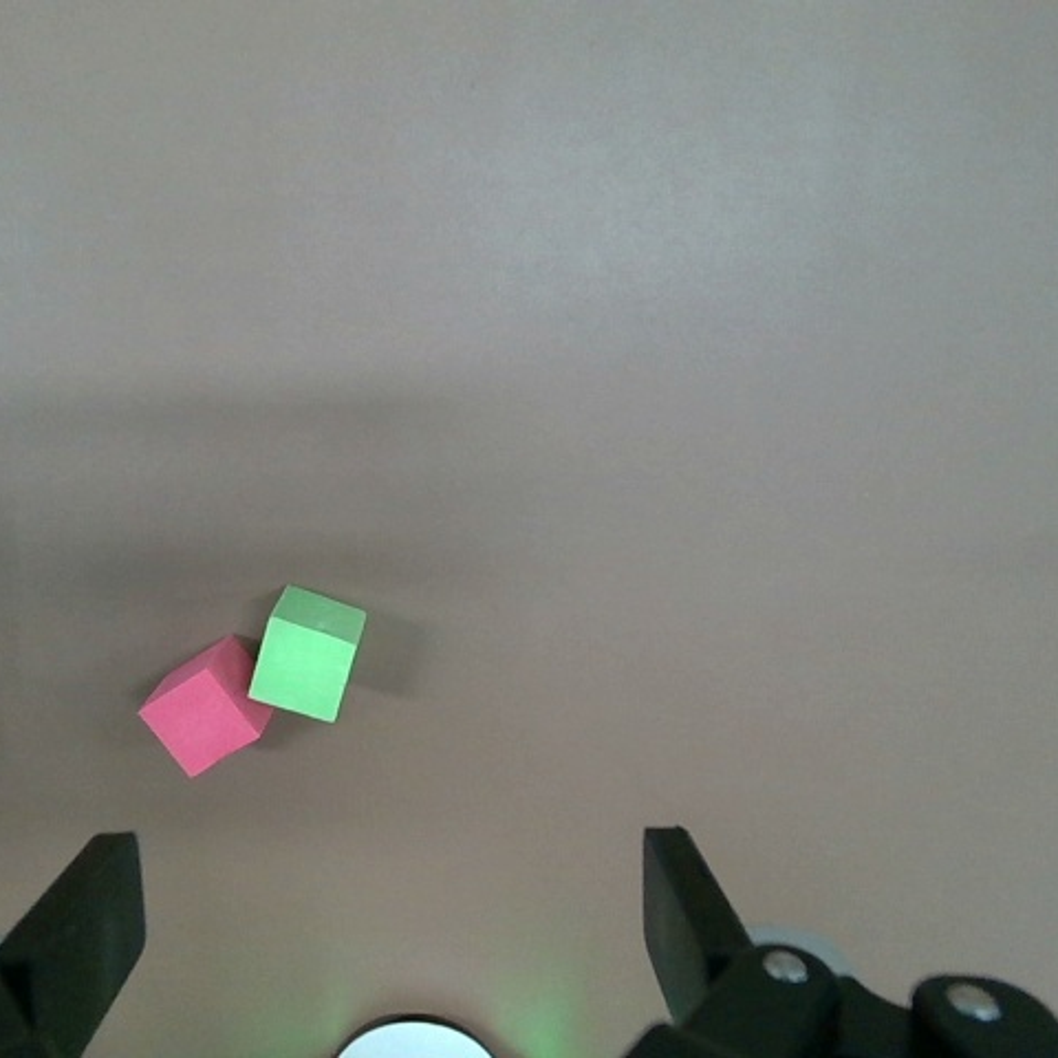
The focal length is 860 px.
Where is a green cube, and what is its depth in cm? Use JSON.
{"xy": [316, 629], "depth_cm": 54.9}
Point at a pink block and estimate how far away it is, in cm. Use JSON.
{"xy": [203, 715], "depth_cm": 56.1}
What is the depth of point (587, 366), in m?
0.554
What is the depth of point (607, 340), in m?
0.549
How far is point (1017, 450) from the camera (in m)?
0.559
